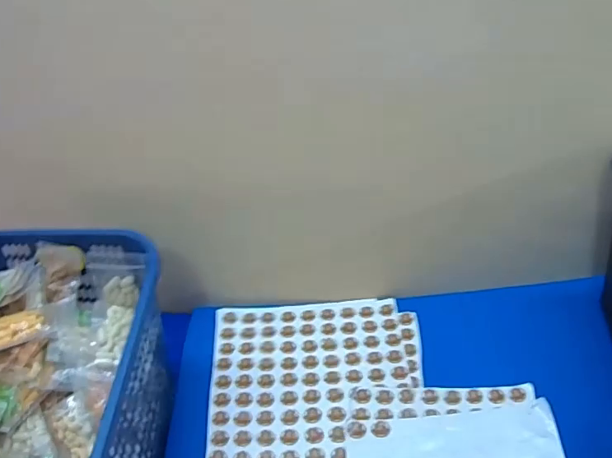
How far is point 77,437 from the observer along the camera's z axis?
61.1cm

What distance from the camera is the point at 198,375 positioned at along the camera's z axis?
2.884 feet

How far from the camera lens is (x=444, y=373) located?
0.84m

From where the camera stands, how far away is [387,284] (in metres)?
1.00

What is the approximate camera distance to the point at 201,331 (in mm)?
967

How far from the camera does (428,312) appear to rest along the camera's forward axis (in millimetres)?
979

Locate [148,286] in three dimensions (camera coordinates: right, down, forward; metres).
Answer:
(-0.223, 0.082, 0.688)

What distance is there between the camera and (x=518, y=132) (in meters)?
0.79

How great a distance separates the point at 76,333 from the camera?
697 millimetres

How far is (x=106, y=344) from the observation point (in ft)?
2.31

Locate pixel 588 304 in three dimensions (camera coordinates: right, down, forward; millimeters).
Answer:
(579, 163, 921)
